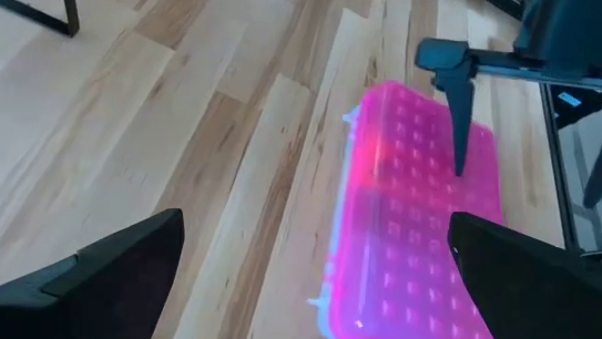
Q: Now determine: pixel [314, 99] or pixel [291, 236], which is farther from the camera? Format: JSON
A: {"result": "pixel [314, 99]"}
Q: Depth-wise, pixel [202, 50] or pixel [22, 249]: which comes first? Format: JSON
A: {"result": "pixel [22, 249]"}
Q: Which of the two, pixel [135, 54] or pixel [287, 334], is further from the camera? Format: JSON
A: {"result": "pixel [135, 54]"}
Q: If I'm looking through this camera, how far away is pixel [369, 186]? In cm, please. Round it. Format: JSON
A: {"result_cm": 26}
